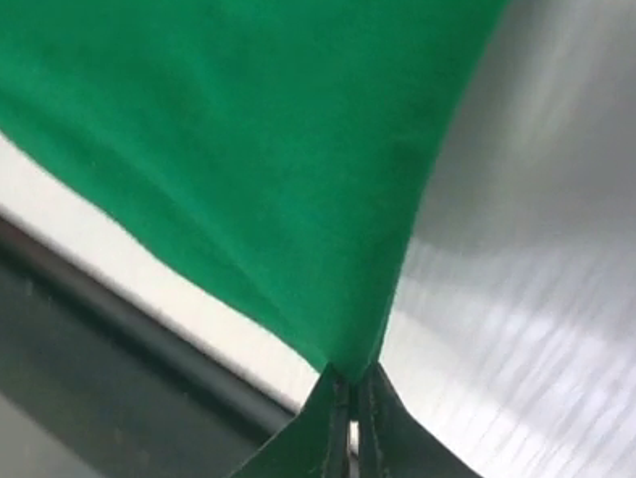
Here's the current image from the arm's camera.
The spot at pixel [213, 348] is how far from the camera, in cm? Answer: Approx. 25.3 centimeters.
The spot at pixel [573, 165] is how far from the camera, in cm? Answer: Approx. 14.6 centimeters.
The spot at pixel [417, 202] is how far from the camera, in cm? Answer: Approx. 15.8 centimeters.
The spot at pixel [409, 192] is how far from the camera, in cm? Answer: Approx. 15.7 centimeters.
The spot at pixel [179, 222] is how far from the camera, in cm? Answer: Approx. 20.7 centimeters.
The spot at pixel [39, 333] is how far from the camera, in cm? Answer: Approx. 32.6 centimeters.
